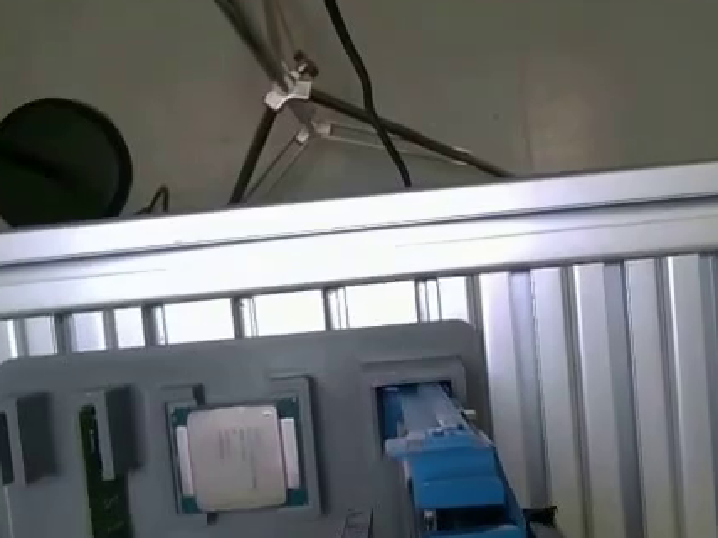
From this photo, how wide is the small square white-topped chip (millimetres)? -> 37 mm.
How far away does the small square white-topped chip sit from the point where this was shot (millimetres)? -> 265 mm.
